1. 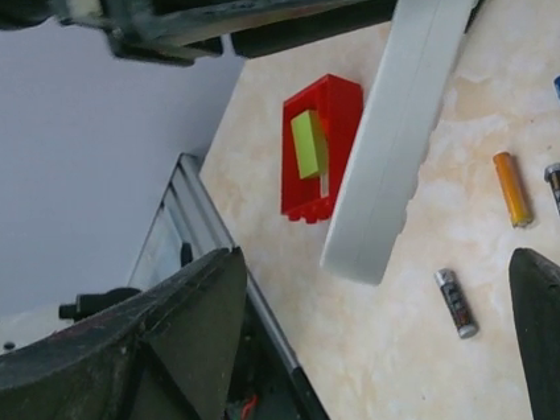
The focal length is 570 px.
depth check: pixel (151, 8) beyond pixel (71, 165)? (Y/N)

N

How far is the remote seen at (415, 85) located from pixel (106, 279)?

70.8 centimetres

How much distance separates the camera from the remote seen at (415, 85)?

14.5 centimetres

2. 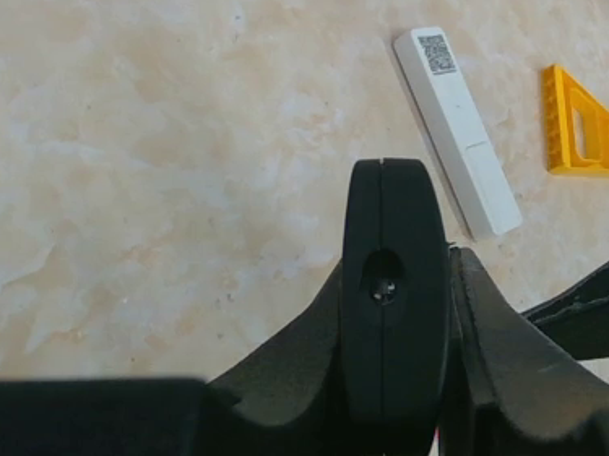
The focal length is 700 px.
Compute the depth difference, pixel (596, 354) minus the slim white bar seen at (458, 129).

-24.5 centimetres

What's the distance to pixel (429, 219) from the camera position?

9.3 centimetres

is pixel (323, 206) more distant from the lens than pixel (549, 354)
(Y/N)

Y

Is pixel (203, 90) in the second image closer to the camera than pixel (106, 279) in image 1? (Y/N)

Y

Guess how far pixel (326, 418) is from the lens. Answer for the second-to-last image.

42.1 centimetres

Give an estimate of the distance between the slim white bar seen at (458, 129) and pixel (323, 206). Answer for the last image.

11.8 centimetres

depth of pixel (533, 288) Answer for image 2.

48.7 centimetres

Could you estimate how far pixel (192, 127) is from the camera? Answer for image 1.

71.9 centimetres

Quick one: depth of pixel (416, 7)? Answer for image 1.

14.1 centimetres

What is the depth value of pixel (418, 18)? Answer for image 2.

49.7 centimetres

